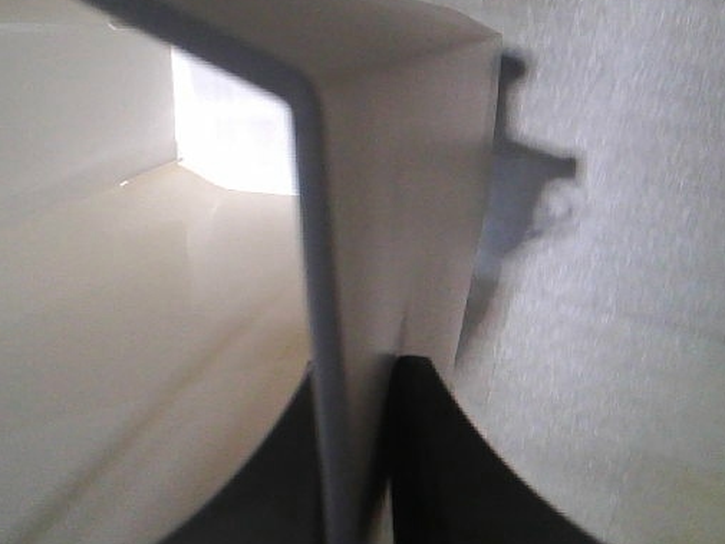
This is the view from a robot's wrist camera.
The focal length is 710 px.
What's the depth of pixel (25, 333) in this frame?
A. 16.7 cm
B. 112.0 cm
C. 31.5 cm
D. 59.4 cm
C.
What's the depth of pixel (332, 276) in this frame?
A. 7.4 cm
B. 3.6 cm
A.
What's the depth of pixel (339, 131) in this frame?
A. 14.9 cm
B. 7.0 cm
B.
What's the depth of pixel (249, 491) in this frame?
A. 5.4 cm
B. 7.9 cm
B.
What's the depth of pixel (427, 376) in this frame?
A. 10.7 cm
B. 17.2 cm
A.
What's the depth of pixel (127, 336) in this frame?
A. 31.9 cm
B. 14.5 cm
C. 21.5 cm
A.
